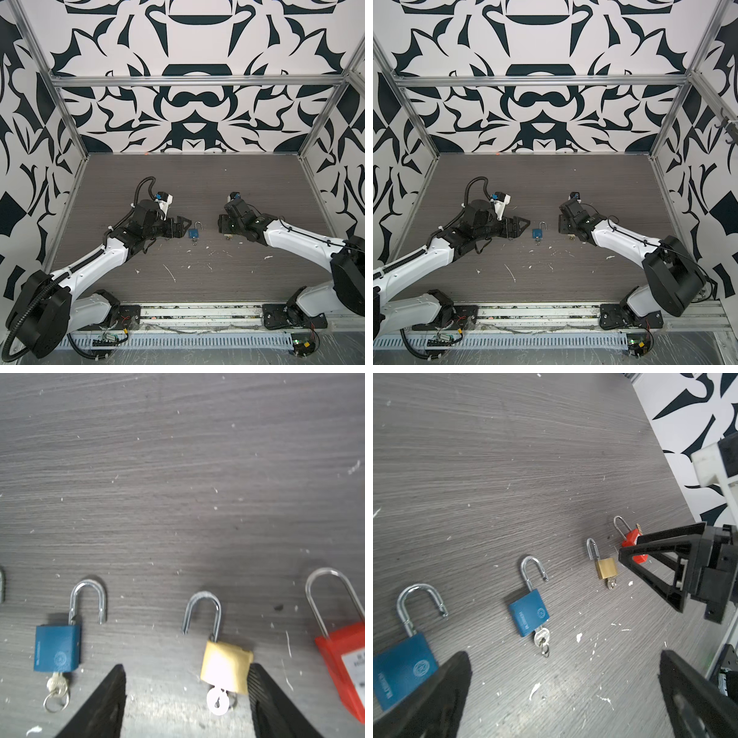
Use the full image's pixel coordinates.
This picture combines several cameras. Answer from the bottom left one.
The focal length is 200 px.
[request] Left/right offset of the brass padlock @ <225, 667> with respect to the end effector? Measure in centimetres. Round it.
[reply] That's 3cm right.
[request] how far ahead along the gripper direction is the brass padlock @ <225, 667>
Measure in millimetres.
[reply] 38mm more.
